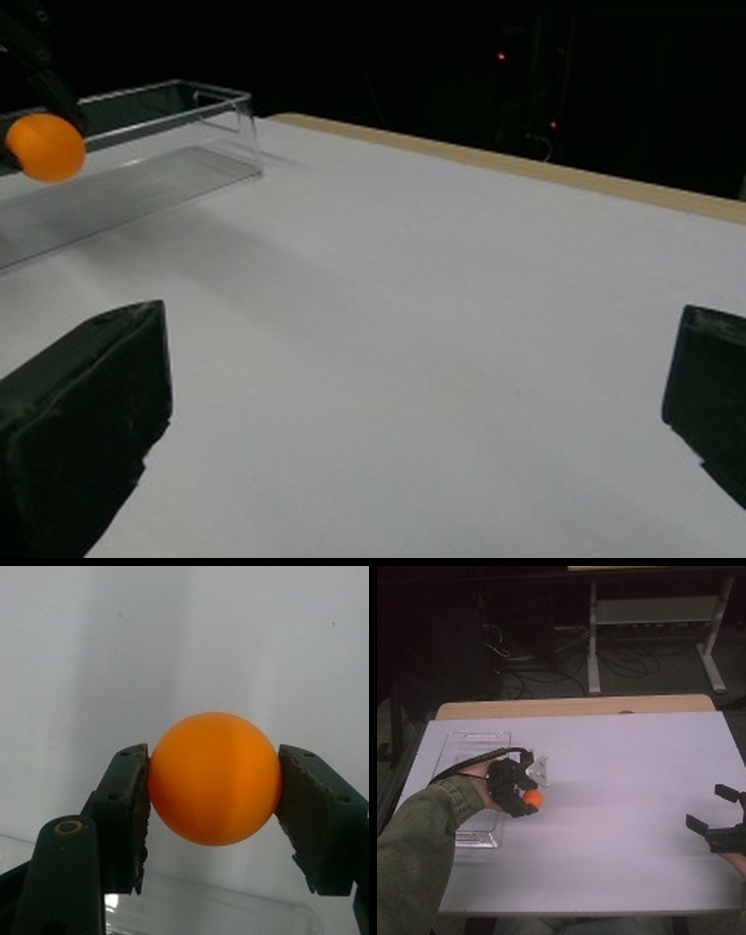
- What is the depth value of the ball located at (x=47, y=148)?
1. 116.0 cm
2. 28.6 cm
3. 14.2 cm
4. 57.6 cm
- 2
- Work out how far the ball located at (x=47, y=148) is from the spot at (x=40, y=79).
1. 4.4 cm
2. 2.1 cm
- 1
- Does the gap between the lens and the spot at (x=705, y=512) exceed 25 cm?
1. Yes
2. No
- 2
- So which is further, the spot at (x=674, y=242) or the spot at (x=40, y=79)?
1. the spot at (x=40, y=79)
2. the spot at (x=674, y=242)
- 2
